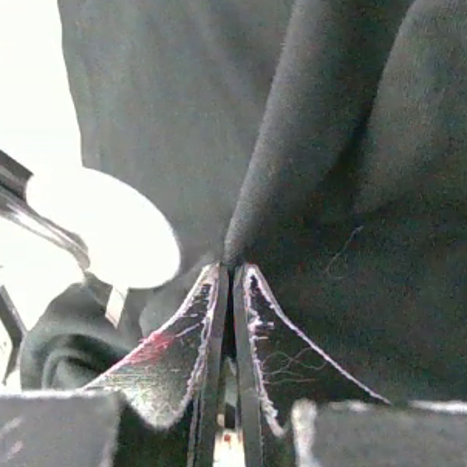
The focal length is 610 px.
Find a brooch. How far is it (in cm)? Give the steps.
Location: (119, 228)
Opposite edges: (63, 171), (160, 285)
Size in pixels = √((160 − 63)² + (285 − 171)²) = 150 px
Real size ≈ 4.1 cm
Depth = focal length × real size ÷ size in pixels = 610 × 4.1 ÷ 150 = 16.7 cm
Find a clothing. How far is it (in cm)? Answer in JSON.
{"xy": [452, 127], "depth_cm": 15.4}
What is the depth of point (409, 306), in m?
0.183
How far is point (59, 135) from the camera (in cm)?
35.8
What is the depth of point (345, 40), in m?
0.174
